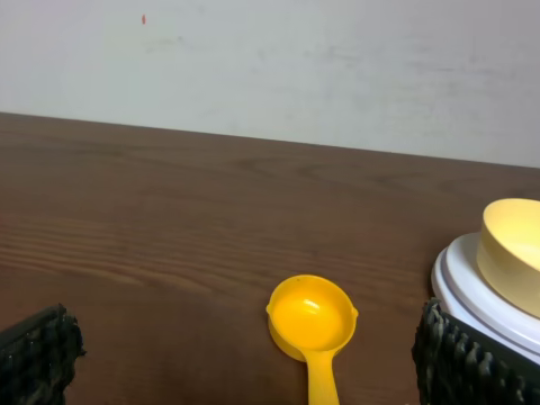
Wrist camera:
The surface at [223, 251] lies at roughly 0.363 meters from the camera.
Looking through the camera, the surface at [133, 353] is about 0.258 meters away.
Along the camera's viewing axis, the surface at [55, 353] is 0.085 meters out.
